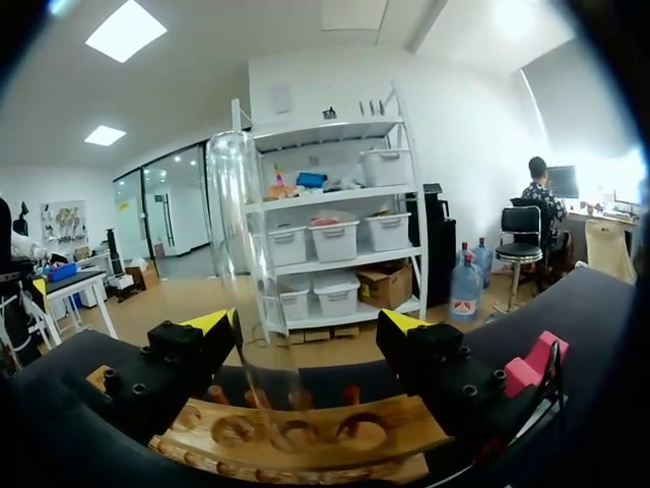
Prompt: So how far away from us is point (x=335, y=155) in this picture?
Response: 5.6 feet

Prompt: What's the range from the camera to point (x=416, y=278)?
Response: 4.8 feet

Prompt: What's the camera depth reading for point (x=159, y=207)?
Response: 11.2 feet

